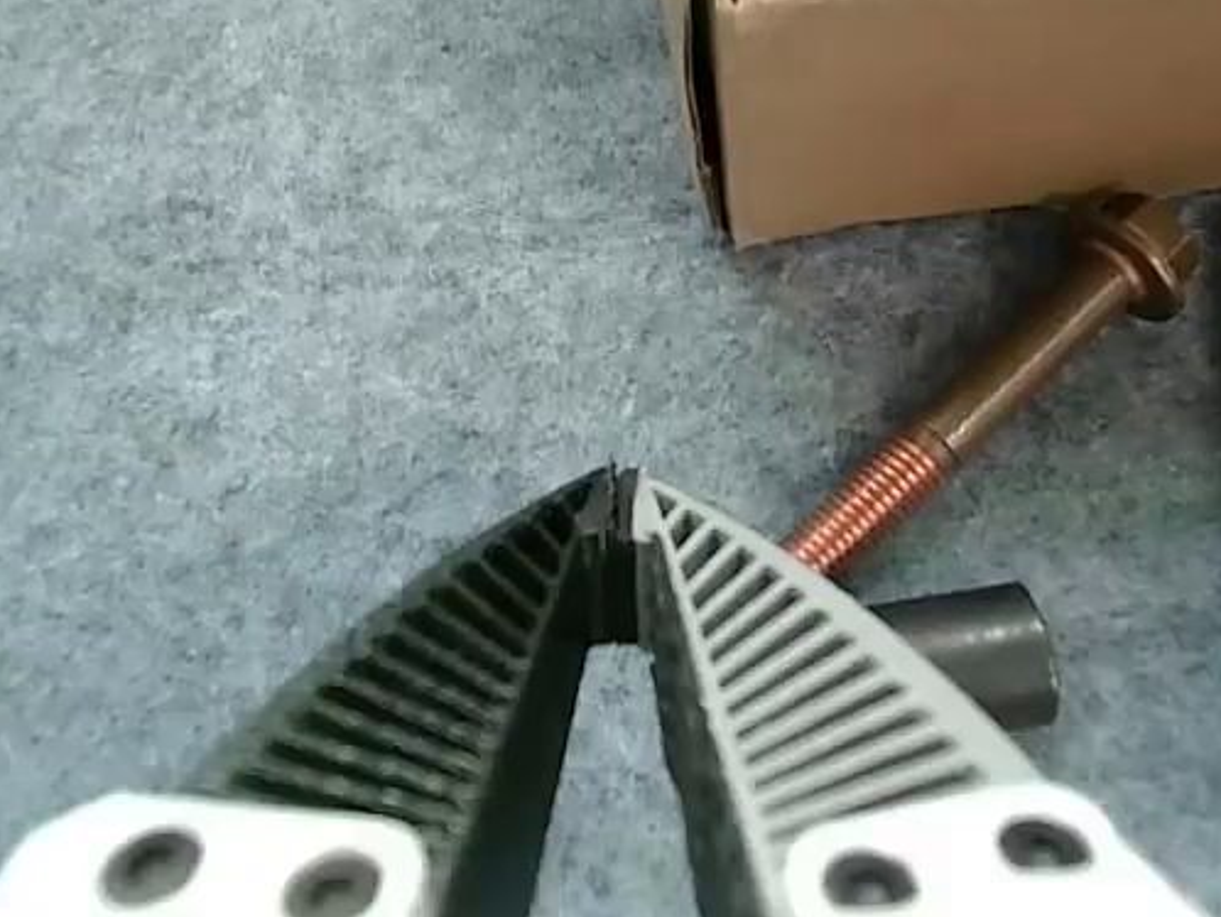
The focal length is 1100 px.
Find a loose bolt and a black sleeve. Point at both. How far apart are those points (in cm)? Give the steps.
Loose bolt: at (1008, 378), depth ≈ 14.6 cm
Black sleeve: at (977, 650), depth ≈ 13.0 cm
Difference across the image ≈ 3.2 cm
Depth difference = 14.6 - 13.0 = 1.6 cm
Distance = √(difference across the image² + depth difference²) = √(3.2² + 1.6²) = 3.6 cm
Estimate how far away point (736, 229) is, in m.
0.155
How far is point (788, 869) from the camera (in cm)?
7.2
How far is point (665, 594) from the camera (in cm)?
10.8
